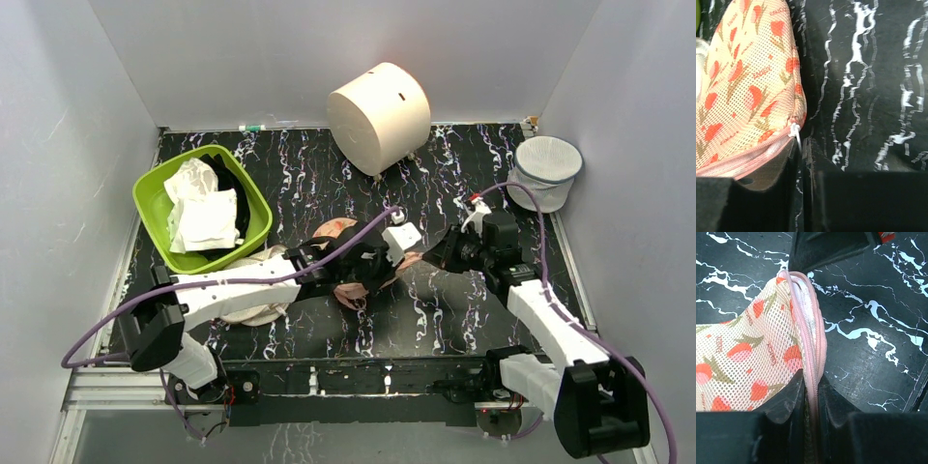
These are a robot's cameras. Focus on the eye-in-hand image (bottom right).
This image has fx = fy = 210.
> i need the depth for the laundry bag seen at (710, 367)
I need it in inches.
8.4 inches
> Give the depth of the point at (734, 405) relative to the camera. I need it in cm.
18.9 centimetres
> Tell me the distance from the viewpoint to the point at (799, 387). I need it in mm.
106 millimetres
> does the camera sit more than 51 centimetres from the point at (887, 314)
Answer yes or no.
no
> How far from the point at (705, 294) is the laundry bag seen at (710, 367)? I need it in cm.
12.9 centimetres
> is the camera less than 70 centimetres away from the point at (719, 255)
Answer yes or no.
yes
